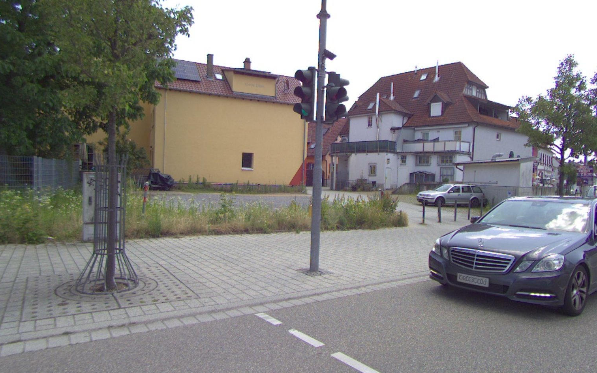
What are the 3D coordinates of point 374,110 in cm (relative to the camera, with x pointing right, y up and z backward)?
(822, 804, -4318)

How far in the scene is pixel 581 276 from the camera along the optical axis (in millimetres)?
5160

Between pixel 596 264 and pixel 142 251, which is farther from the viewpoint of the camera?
pixel 142 251

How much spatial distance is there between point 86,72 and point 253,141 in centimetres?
2434

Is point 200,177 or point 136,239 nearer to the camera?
point 136,239

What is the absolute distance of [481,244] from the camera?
228 inches

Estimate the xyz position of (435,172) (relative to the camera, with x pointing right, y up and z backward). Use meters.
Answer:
(13.42, 1.34, -38.96)

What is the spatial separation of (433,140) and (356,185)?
856cm

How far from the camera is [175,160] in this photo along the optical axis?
2675cm

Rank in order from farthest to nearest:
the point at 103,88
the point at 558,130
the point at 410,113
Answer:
the point at 410,113 > the point at 558,130 > the point at 103,88

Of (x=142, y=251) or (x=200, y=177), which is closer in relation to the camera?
(x=142, y=251)

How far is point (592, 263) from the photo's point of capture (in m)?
5.42

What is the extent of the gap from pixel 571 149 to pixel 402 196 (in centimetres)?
1472

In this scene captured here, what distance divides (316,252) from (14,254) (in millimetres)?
5601

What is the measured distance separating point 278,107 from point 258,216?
19.2 meters

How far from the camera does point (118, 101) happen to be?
16.9ft

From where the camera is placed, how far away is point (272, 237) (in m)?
10.0

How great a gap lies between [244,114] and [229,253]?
2226 centimetres

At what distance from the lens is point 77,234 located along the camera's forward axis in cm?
851

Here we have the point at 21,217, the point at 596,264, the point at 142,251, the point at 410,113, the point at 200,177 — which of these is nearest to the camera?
the point at 596,264

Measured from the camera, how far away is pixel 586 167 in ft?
56.6

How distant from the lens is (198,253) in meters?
7.57

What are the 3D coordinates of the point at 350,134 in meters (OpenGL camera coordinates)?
(6.00, 5.87, -45.76)
